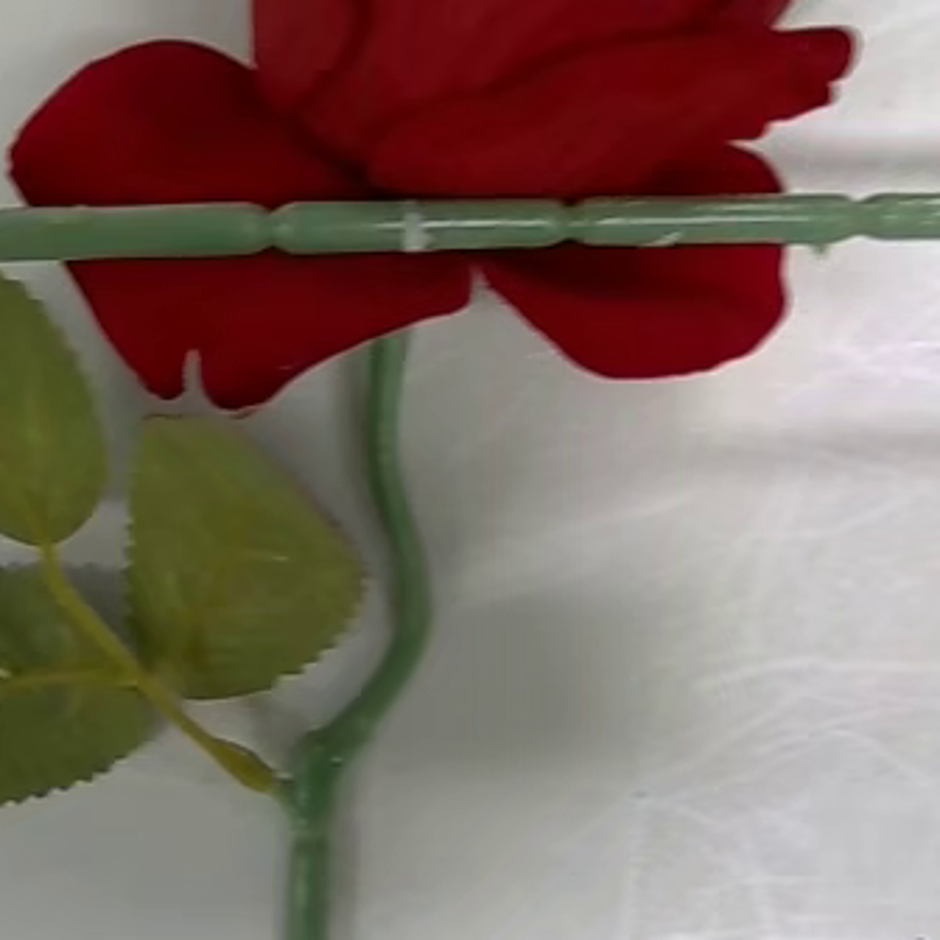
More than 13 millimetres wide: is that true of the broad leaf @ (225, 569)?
Yes
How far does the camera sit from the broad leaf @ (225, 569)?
The camera is 14.4 centimetres from the broad leaf @ (225, 569).
